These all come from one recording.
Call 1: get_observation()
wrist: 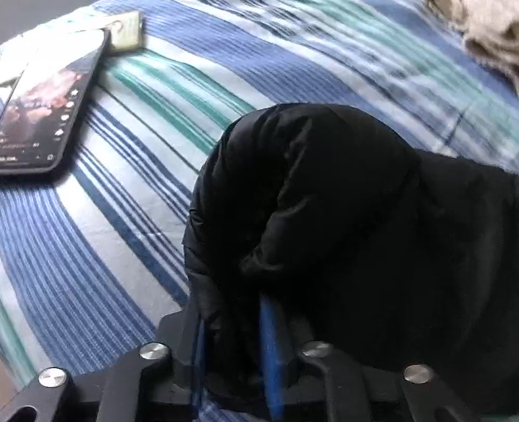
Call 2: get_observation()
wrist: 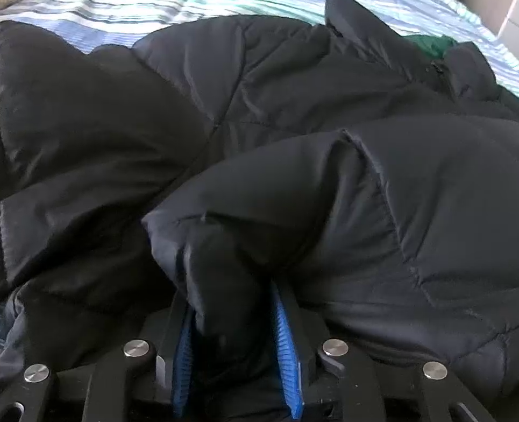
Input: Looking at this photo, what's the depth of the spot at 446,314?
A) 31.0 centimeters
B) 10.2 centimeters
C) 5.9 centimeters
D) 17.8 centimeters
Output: B
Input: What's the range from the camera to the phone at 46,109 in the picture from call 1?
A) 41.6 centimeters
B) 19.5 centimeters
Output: B
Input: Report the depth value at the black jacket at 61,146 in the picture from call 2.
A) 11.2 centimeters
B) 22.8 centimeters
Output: A
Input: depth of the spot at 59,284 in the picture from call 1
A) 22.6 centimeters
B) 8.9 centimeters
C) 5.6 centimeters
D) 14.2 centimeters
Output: D
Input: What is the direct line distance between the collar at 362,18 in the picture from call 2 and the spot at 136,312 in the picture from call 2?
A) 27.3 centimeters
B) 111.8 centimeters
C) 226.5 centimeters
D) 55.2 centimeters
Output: A
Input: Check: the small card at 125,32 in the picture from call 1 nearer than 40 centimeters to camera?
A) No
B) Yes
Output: B
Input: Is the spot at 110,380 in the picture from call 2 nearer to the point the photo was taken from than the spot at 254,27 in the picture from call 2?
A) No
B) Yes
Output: B
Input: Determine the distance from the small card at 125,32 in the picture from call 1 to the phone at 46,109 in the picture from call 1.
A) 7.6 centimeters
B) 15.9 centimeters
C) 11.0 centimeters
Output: C
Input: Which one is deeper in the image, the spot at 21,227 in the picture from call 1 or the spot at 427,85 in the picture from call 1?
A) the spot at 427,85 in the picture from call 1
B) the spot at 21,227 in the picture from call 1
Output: A
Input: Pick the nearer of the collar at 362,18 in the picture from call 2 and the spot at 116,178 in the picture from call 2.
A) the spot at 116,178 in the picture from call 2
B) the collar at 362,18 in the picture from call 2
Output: A
